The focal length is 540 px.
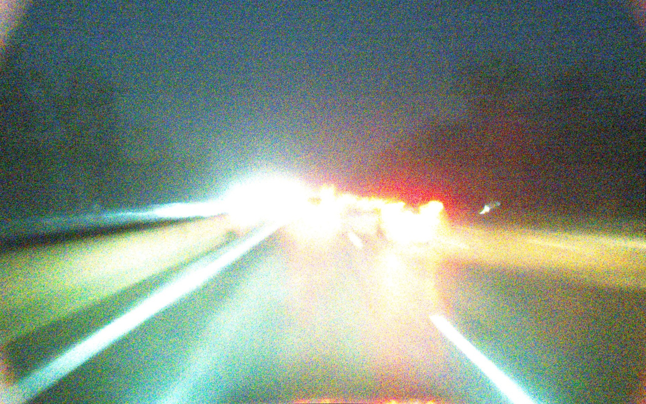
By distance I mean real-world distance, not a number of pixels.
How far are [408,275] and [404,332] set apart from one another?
492 cm

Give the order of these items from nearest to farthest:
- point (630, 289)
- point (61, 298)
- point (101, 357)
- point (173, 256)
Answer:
point (101, 357) < point (61, 298) < point (630, 289) < point (173, 256)

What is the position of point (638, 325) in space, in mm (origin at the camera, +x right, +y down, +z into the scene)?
(3907, 1524, 6854)

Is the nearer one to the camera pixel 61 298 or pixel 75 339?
pixel 75 339

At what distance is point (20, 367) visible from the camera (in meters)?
4.98

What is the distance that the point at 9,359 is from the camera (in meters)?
5.56

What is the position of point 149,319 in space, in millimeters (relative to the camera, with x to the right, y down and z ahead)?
(-2313, 1485, 7014)

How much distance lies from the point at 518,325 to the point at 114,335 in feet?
15.9

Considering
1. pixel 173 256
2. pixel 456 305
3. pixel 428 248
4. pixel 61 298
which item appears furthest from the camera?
pixel 428 248

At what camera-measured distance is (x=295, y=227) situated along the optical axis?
29074 millimetres

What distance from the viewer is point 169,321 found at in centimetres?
680

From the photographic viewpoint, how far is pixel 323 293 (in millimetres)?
9025

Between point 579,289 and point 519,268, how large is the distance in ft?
8.70

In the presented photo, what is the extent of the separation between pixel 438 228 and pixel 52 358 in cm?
1460

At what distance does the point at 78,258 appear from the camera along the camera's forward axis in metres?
7.93

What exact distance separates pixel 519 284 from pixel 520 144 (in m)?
67.3

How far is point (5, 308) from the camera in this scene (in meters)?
5.87

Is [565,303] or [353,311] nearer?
[353,311]

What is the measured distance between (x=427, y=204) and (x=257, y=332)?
12673mm

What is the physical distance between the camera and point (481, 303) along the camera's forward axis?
26.8 feet

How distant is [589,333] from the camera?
649cm

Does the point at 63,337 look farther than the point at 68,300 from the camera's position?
No

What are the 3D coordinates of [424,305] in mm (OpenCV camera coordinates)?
(1425, 1508, 8067)
